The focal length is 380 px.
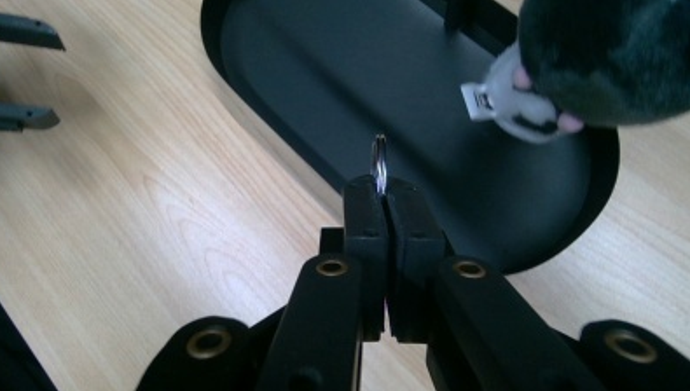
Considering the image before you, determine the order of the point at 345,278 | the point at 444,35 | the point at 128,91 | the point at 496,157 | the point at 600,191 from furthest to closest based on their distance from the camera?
the point at 128,91 → the point at 444,35 → the point at 496,157 → the point at 600,191 → the point at 345,278

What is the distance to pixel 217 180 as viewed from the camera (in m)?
0.27

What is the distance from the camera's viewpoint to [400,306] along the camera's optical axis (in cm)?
8.0

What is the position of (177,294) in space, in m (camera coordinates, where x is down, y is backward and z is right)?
(0.067, -0.258, -0.114)

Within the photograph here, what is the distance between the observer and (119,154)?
0.940ft

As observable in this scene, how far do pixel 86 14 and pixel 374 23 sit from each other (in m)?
0.24

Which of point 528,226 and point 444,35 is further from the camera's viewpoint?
point 444,35

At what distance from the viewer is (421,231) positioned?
78mm

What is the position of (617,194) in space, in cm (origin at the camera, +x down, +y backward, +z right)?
(-0.1, -23.1, 16.7)

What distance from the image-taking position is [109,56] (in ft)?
1.00

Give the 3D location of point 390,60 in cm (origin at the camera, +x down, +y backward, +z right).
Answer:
(-9.5, -26.6, 3.2)

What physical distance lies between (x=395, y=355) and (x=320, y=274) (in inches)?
7.23

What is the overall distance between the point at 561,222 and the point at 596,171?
0.04 m

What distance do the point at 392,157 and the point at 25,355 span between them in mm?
298

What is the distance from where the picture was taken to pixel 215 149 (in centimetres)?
27.5

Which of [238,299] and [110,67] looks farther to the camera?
[110,67]

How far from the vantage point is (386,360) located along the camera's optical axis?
23.1 cm

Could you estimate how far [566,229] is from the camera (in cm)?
22.9

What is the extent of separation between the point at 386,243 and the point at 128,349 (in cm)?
25.4

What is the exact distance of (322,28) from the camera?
0.28 m

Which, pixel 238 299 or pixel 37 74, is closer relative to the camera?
pixel 238 299

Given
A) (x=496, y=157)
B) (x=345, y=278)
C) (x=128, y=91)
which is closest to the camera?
(x=345, y=278)

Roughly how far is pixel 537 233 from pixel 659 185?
7.9cm
